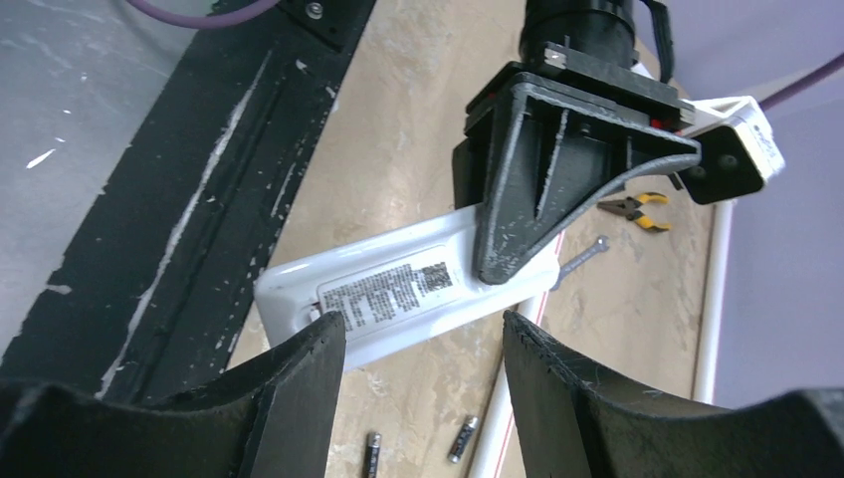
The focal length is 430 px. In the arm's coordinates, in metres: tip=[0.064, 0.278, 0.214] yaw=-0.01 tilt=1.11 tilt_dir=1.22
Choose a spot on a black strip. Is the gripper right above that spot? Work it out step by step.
Black strip: at (66, 348)
Where the gripper would land: (384, 322)
Offset right in the picture: about -0.115 m
Offset up in the picture: about -0.013 m
Picture right, in the arm's axes = (cos(yaw), sin(yaw)) = (cos(-0.01), sin(-0.01)) = (1.000, -0.010)
Picture up, in the arm's axes = (-sin(yaw), cos(yaw)) = (0.010, 1.000)
Move = offset right * picture right + offset up * picture up = -0.115 * (1.000, -0.010) + (-0.013) * (0.010, 1.000) = (-0.115, -0.012) m
New position = tip + move = (0.064, 0.278) + (-0.115, -0.012) = (-0.051, 0.266) m
Length of the move = sqrt((-0.115)^2 + (-0.012)^2) = 0.116 m
Lined up (within 0.02 m)? 0.116 >= 0.02, so no
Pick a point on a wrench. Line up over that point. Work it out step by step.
Wrench: at (599, 248)
Where the gripper would land: (384, 322)
Offset right in the picture: about 0.392 m
Offset up in the picture: about 0.097 m
Picture right, in the arm's axes = (cos(yaw), sin(yaw)) = (cos(-0.01), sin(-0.01)) = (1.000, -0.010)
Picture up, in the arm's axes = (-sin(yaw), cos(yaw)) = (0.010, 1.000)
Move = offset right * picture right + offset up * picture up = 0.392 * (1.000, -0.010) + 0.097 * (0.010, 1.000) = (0.393, 0.093) m
New position = tip + move = (0.064, 0.278) + (0.393, 0.093) = (0.457, 0.371) m
Length of the move = sqrt(0.393^2 + 0.093^2) = 0.404 m
Lined up before the move (within 0.02 m)? 0.404 >= 0.02, so no
